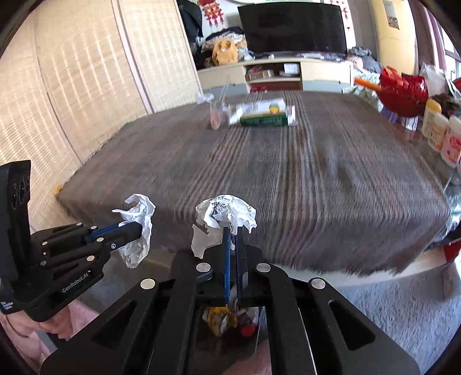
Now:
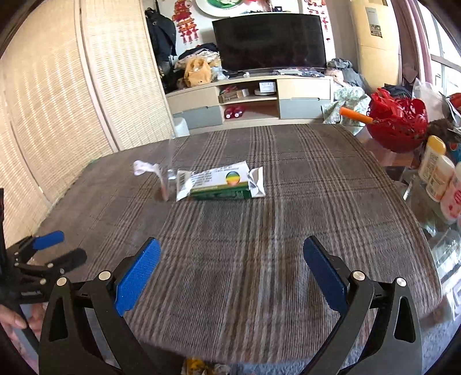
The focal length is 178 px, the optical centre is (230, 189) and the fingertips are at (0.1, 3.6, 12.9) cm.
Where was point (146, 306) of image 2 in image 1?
[204, 189]
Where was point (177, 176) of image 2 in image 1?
[229, 108]
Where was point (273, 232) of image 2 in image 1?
[307, 142]
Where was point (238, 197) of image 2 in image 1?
[277, 123]
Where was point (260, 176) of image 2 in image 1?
[293, 112]
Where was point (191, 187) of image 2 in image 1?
[241, 115]
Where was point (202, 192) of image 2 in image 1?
[250, 119]
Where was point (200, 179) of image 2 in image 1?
[249, 108]
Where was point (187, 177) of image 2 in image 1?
[238, 107]
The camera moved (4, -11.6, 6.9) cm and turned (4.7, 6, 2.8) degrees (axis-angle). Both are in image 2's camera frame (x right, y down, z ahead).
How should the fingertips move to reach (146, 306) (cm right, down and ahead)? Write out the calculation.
Match in image 1: (204, 189)
Lens distortion: too large to triangulate
Depth by eye ≈ 15.9 cm
Right of the camera ≈ -9.8 cm
Down from the camera ≈ 13.8 cm
Offset = (right, down, depth) - fingertips = (-9.8, 13.8, 15.9) - (0.1, 3.6, 12.9) = (-9.9, 10.2, 3.0) cm
Would the fingertips close on that exact spot? no
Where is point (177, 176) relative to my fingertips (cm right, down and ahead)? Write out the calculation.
Match in image 1: (229, 108)
Lens distortion: too large to triangulate
Depth by eye ≈ 28.2 cm
Right of the camera ≈ -8.5 cm
Down from the camera ≈ -2.2 cm
Offset = (right, down, depth) - fingertips = (-8.5, -2.2, 28.2) - (0.1, 3.6, 12.9) = (-8.6, -5.8, 15.3) cm
Would the fingertips close on that exact spot? no
